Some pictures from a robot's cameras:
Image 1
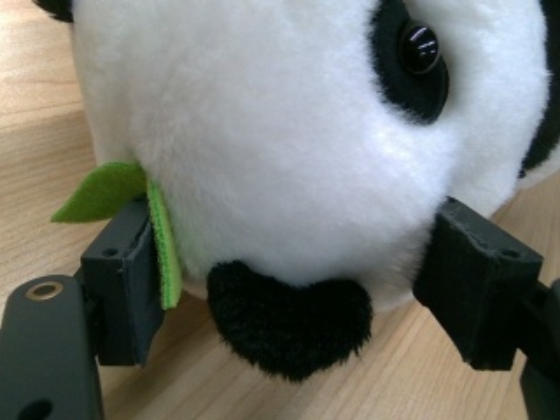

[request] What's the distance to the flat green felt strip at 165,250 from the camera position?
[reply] 78 millimeters.
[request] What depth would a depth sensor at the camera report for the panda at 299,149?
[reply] 78 millimeters.
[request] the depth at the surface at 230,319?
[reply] 79 millimeters.
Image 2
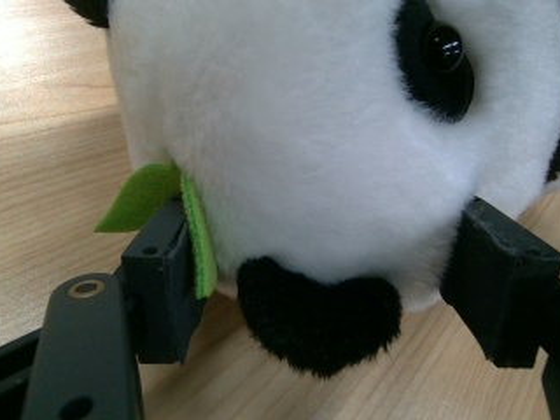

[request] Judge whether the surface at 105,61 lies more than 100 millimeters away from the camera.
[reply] Yep.
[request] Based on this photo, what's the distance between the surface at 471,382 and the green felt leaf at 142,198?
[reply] 137 millimeters.
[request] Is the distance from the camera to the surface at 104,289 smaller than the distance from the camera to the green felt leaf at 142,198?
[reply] Yep.
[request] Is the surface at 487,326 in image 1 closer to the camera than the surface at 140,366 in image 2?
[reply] Yep.
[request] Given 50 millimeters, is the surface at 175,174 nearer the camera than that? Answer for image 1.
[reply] Nope.
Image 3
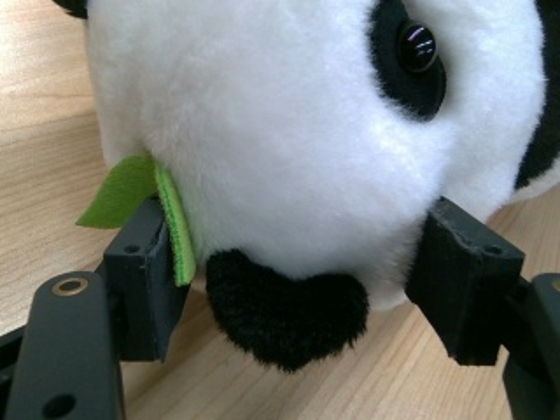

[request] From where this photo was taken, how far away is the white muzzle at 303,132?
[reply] 83 millimeters.
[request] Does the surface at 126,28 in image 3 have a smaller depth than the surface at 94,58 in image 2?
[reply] Yep.
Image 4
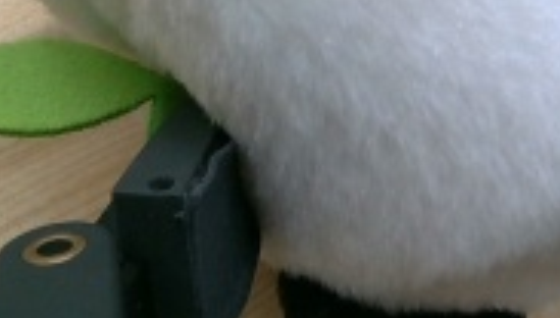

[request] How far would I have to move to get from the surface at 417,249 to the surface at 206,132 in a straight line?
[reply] 30 millimeters.
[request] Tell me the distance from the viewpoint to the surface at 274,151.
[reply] 82 millimeters.
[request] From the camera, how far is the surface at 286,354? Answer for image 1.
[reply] 78 millimeters.
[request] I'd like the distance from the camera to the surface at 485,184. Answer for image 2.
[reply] 97 millimeters.
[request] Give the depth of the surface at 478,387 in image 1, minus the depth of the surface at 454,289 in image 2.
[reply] 70 millimeters.
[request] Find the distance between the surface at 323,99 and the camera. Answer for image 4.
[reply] 77 millimeters.
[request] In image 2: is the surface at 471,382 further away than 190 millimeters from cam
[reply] Nope.
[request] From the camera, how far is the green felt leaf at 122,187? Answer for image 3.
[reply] 93 millimeters.
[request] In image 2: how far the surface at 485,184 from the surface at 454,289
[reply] 30 millimeters.
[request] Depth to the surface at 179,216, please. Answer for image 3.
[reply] 81 millimeters.
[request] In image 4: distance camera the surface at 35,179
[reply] 144 millimeters.
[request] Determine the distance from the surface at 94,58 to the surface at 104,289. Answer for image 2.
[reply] 133 millimeters.
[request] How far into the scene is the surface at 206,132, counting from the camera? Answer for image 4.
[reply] 85 millimeters.
